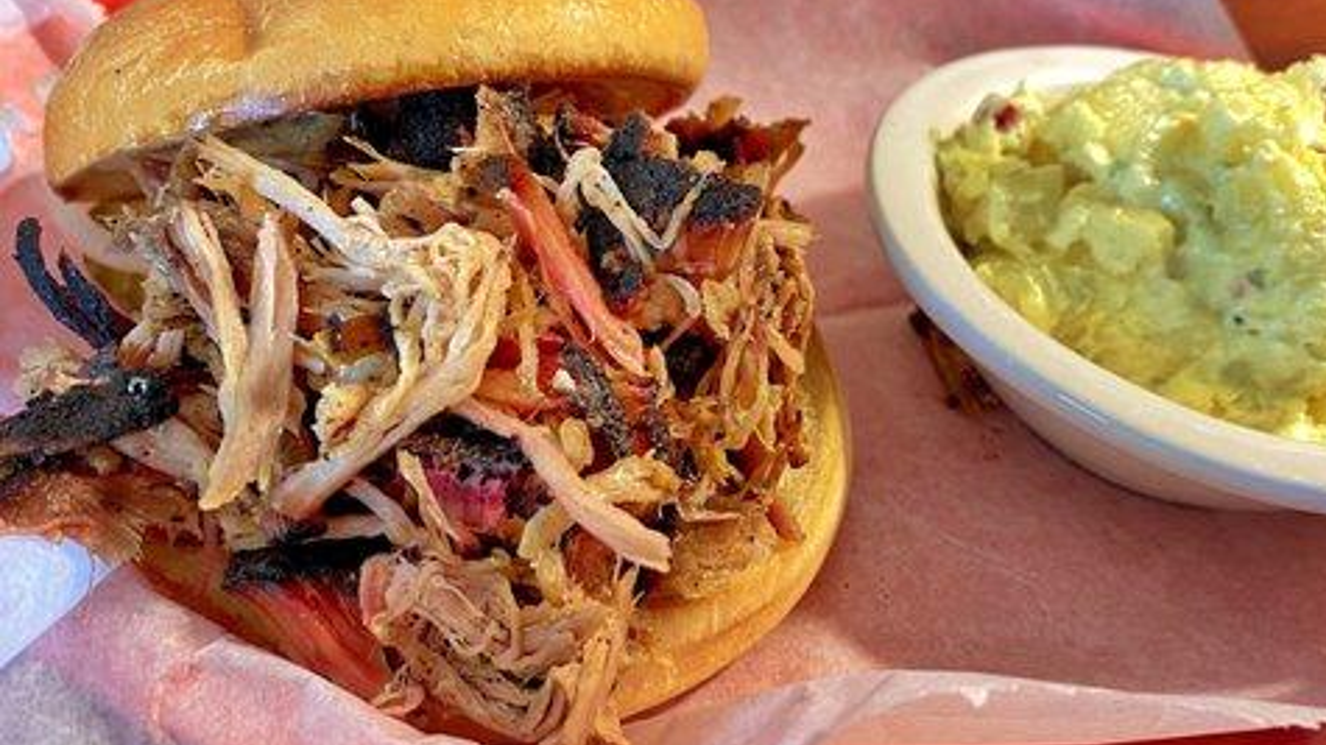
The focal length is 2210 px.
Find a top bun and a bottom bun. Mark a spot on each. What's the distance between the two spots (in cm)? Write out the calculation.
Top bun: pixel (375, 34), depth ≈ 34.7 cm
Bottom bun: pixel (757, 584), depth ≈ 36.3 cm
Gap across the image ≈ 10.7 cm
Depth gap = 36.3 - 34.7 = 1.6 cm
Total distance = √(gap across the image² + depth gap²) = √(10.7² + 1.6²) = 10.8 cm
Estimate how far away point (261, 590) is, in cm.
33.5
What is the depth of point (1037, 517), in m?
0.412
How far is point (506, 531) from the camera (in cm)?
33.3
